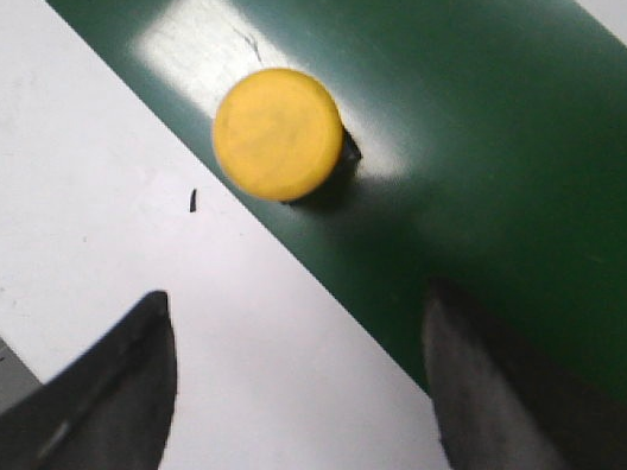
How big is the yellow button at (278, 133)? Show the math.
Physical size ≈ 2.7 cm
Endpoints: (232, 180), (325, 87)
Size in the image = sqrt((325 - 232)^2 + (180 - 87)^2) = 132 px
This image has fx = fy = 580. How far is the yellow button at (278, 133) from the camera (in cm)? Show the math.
Distance from the camera = focal length * physical size / size in the image = 580 * 2.7 / 132 = 11.9 cm
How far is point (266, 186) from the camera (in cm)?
11.9
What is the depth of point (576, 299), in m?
0.22
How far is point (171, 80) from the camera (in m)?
0.25
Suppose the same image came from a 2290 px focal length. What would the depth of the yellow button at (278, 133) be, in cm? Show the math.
Distance from the camera = focal length * physical size / size in the image = 2290 * 2.7 / 132 = 46.8 cm
